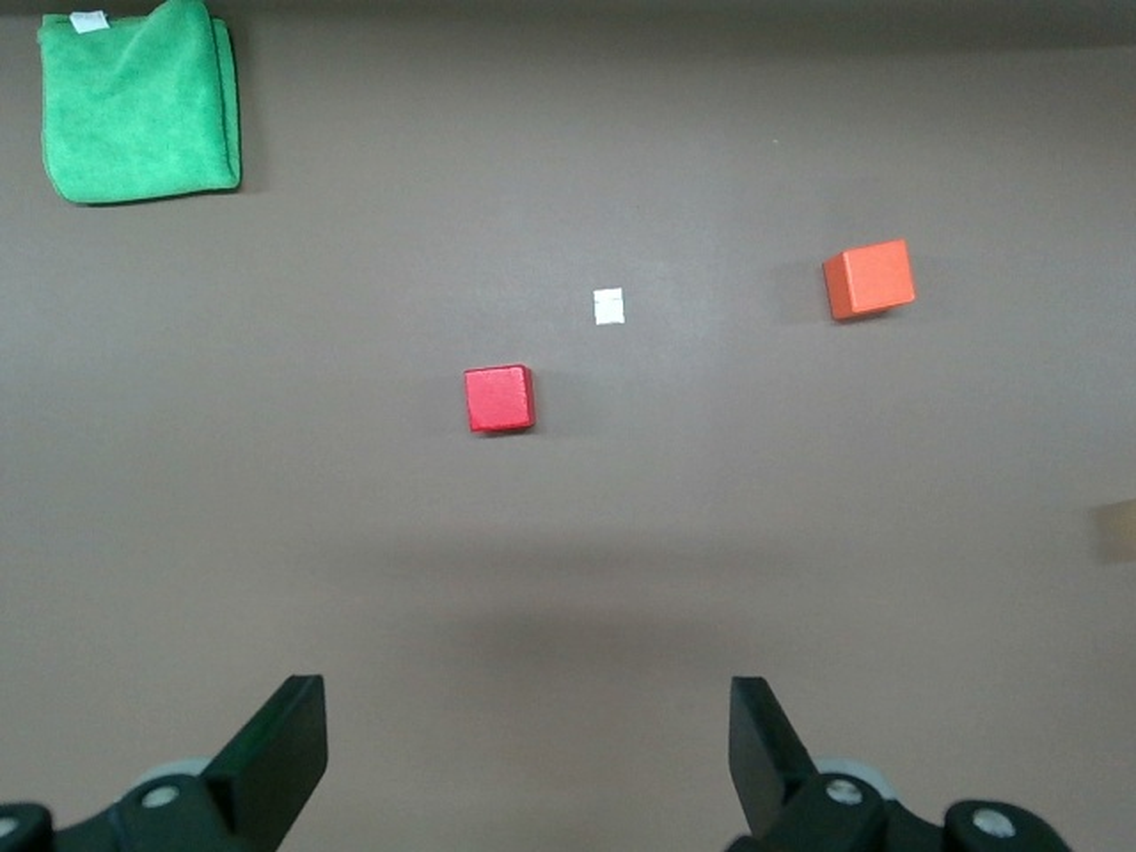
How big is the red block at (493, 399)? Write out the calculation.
Real size ≈ 5.4 cm
Opposite edges: (467, 402), (534, 395)
Size in the image = sqrt((534 - 467)^2 + (402 - 395)^2) = 67 px
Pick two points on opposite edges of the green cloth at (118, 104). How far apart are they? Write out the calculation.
Real size ≈ 16.3 cm
Opposite edges: (44, 113), (234, 90)
Size in the image = sqrt((234 - 44)^2 + (113 - 90)^2) = 191 px
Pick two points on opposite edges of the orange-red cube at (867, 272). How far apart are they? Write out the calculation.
Real size ≈ 4.9 cm
Opposite edges: (863, 248), (875, 311)
Size in the image = sqrt((875 - 863)^2 + (311 - 248)^2) = 64 px
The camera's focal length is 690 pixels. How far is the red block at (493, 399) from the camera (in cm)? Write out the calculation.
Distance from the camera = focal length * real size / size in the image = 690 * 5.4 / 67 = 55.6 cm
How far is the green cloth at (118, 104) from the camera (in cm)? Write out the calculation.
Distance from the camera = focal length * real size / size in the image = 690 * 16.3 / 191 = 58.9 cm
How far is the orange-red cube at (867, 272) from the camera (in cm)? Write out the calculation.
Distance from the camera = focal length * real size / size in the image = 690 * 4.9 / 64 = 52.8 cm
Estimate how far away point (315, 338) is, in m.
0.60
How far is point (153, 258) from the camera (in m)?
0.60
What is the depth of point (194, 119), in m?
0.57
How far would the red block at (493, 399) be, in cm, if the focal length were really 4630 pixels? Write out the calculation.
Distance from the camera = focal length * real size / size in the image = 4630 * 5.4 / 67 = 373.2 cm
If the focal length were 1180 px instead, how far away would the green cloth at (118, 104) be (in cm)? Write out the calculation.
Distance from the camera = focal length * real size / size in the image = 1180 * 16.3 / 191 = 100.7 cm
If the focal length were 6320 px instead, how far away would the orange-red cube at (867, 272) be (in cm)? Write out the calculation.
Distance from the camera = focal length * real size / size in the image = 6320 * 4.9 / 64 = 483.9 cm
